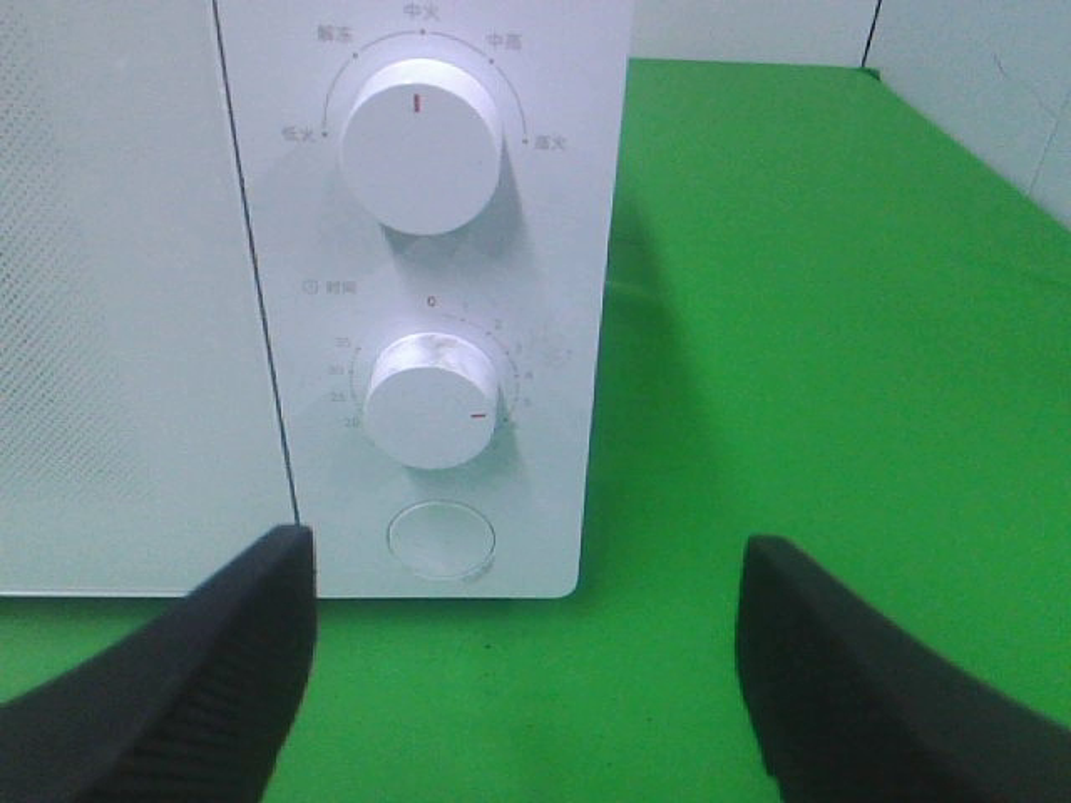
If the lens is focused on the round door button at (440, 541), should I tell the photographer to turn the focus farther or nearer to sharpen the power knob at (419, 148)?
nearer
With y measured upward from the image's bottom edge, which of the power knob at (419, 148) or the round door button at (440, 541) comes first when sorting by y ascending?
the round door button
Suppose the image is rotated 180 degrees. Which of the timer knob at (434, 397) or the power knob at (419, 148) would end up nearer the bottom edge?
the power knob
